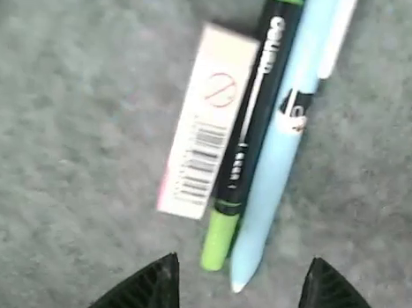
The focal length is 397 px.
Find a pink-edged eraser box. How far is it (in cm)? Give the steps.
Pixel: (205, 136)
Opposite edges: (182, 216), (232, 32)
Apparent span = √((232 − 182)² + (216 − 32)²) = 191 px
Physical span ≈ 5.8 cm
Depth = focal length × physical span / apparent span = 397 × 5.8 / 191 = 12.1 cm
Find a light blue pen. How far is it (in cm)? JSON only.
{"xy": [286, 145], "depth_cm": 12.8}
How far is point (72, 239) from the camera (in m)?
0.159
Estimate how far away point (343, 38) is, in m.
0.112
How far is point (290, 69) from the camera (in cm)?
11.8
